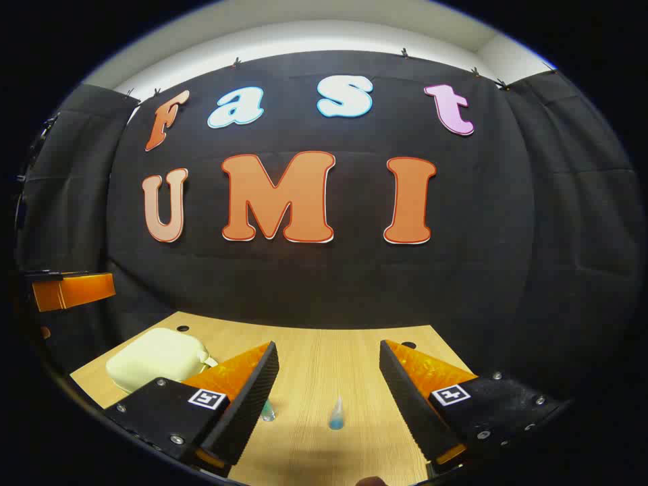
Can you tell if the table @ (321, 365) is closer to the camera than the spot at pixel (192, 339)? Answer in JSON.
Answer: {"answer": false}
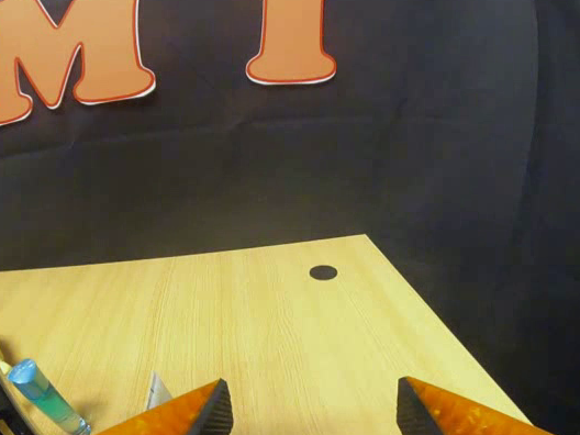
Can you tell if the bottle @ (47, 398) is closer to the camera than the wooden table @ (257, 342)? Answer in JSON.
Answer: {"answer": true}
